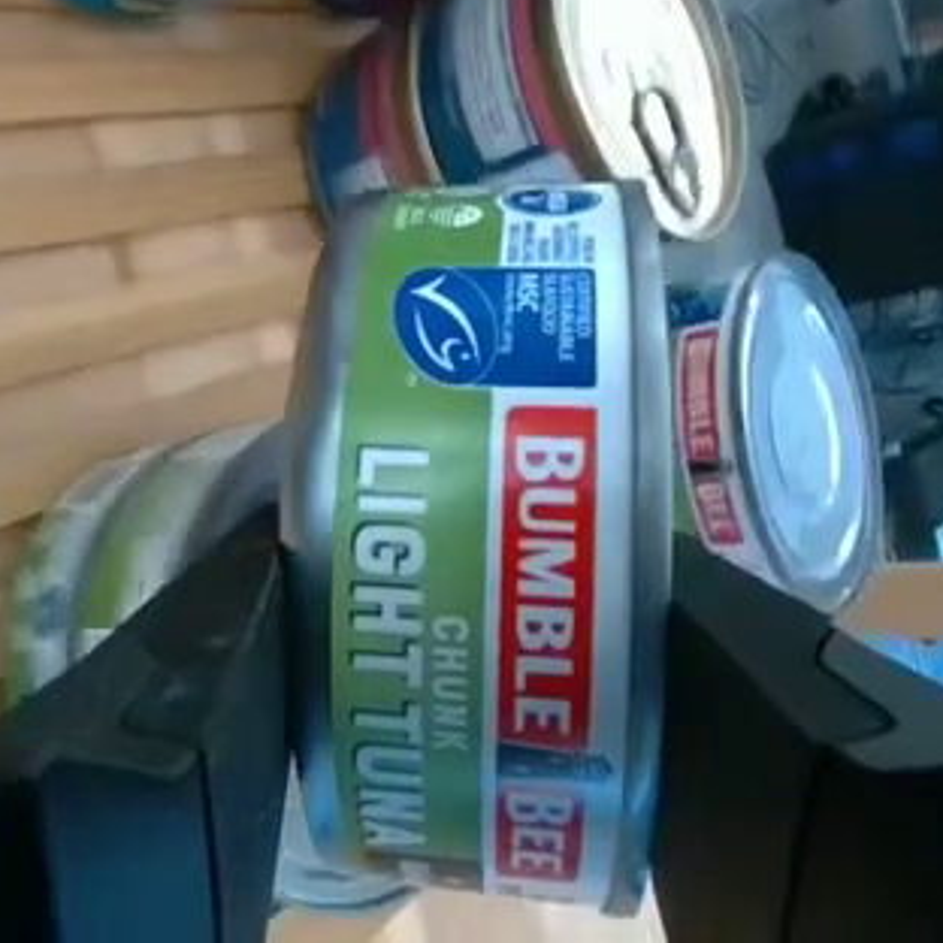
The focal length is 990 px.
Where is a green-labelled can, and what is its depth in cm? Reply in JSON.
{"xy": [476, 503], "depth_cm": 8.2}
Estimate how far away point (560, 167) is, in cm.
21.7
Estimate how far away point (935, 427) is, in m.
2.761
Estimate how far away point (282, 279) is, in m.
0.258
